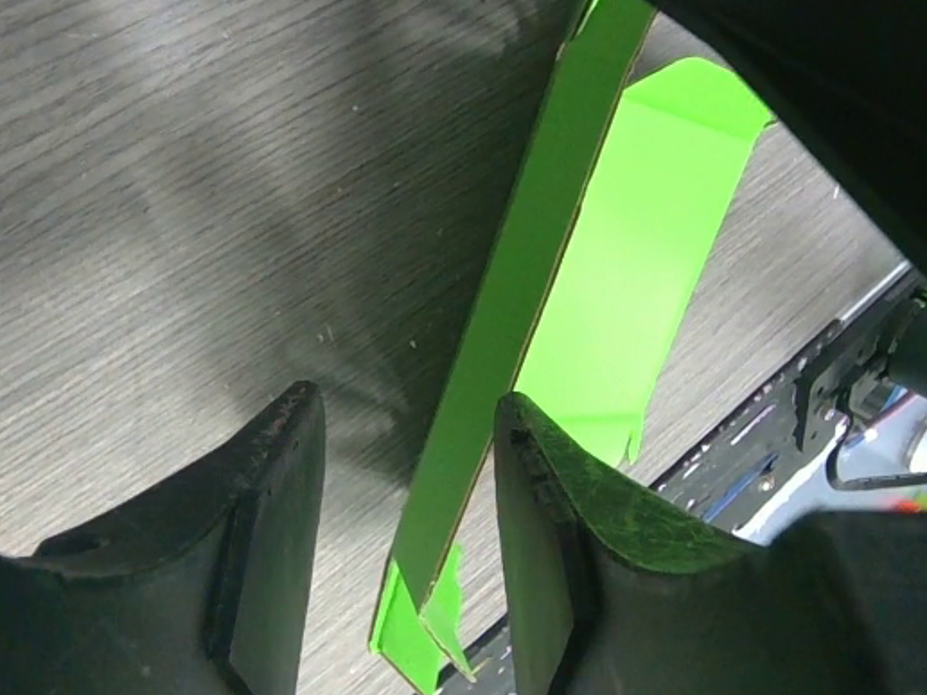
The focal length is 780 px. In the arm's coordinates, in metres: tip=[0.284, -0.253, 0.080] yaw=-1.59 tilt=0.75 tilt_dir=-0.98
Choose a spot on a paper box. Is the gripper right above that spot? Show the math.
Paper box: at (636, 230)
Spot straight below the gripper: (252, 283)
Gap right in the picture ≈ 0.149 m
Gap up in the picture ≈ -0.020 m, ignoring height (the point only appears above the landing spot because of the viewpoint)
Picture right, in the arm's axes = (cos(yaw), sin(yaw)) = (cos(-1.59), sin(-1.59)) = (-0.019, -1.000)
Picture up, in the arm's axes = (-sin(yaw), cos(yaw)) = (1.000, -0.019)
Move = gap right × picture right + gap up × picture up = 0.149 × (-0.019, -1.000) + (-0.020) × (1.000, -0.019) = (-0.023, -0.149) m
New position = tip + move = (0.284, -0.253) + (-0.023, -0.149) = (0.261, -0.402) m
Distance to move = √((-0.023)² + (-0.149)²) = 0.151 m
Lined up (within 0.02 m)? 0.151 ≥ 0.02, so no
